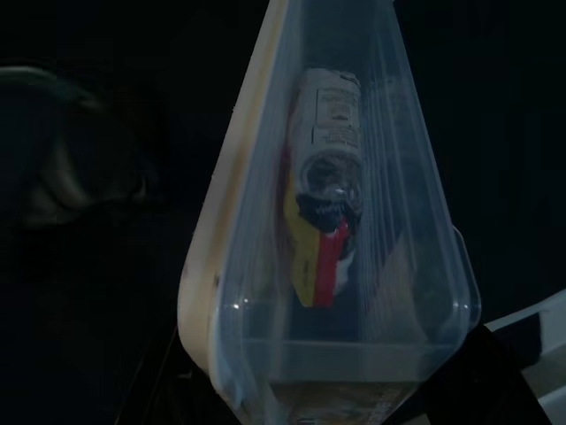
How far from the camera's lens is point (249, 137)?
10.2 cm

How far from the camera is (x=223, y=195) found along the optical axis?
0.09 m

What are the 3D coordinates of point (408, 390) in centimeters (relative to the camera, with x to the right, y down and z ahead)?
(2.7, 3.9, 7.6)

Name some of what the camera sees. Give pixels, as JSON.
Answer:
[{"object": "clear plastic container", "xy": [336, 266]}]

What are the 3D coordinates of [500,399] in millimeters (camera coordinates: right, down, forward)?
(40, 35, 65)

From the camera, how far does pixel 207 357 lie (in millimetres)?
66

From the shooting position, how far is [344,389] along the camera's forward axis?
75mm

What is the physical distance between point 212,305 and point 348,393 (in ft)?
0.12

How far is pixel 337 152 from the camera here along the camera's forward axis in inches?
6.43

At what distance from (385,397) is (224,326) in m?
0.04

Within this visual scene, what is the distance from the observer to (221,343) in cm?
6.6

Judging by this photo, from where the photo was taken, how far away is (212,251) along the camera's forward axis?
7.4 centimetres

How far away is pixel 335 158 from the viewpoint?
16.1 cm
